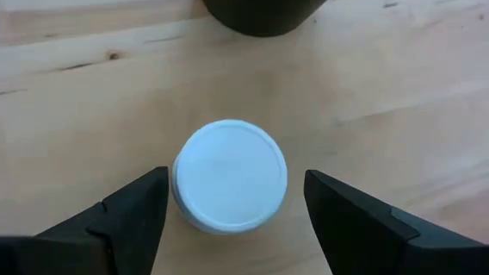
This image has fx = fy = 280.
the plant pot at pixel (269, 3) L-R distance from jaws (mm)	right by 19
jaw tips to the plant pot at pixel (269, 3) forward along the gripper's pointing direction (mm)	67
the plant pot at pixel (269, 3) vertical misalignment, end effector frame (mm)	up by 71
